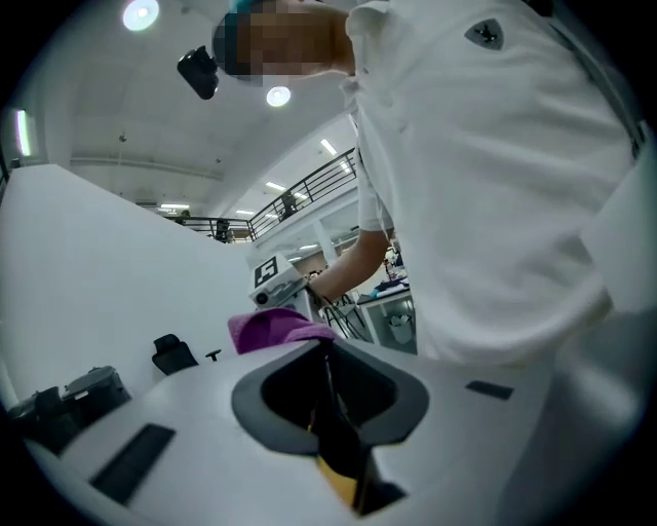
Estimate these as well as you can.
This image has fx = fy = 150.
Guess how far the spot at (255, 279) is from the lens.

In this image, the depth of the spot at (255, 279) is roughly 25.9 cm.

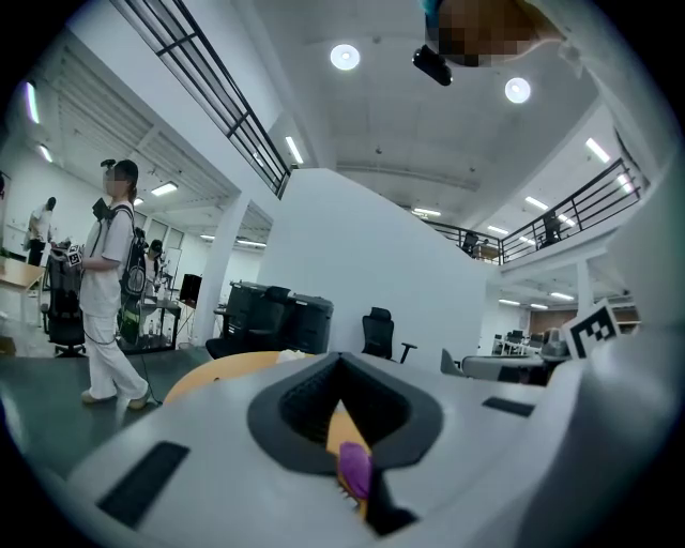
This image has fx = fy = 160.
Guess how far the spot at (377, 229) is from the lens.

In this image, the depth of the spot at (377, 229) is roughly 257.0 cm.

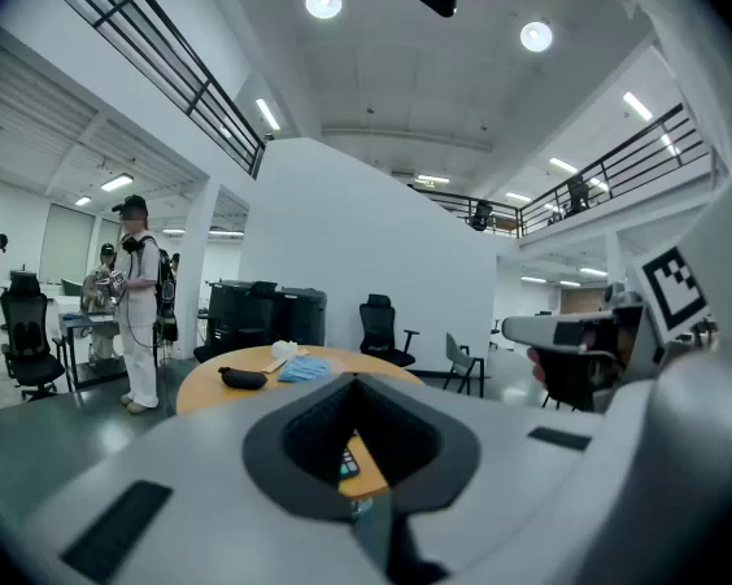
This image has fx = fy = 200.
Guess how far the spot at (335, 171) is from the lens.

In this image, the depth of the spot at (335, 171) is roughly 264.9 cm.

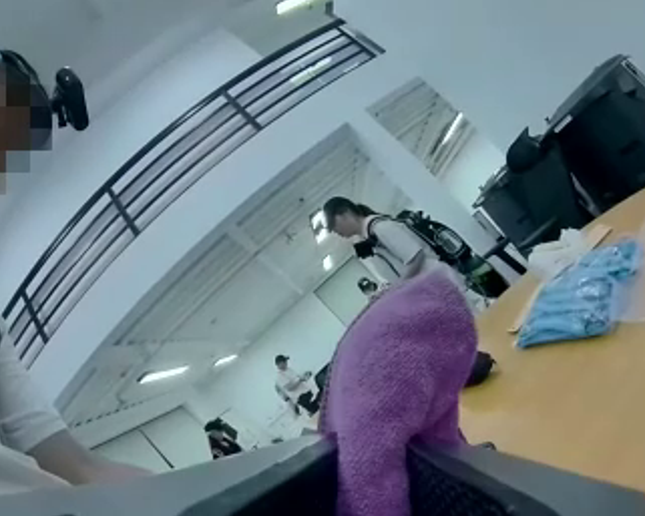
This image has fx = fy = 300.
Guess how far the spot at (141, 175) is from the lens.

In this image, the depth of the spot at (141, 175) is roughly 285.5 cm.

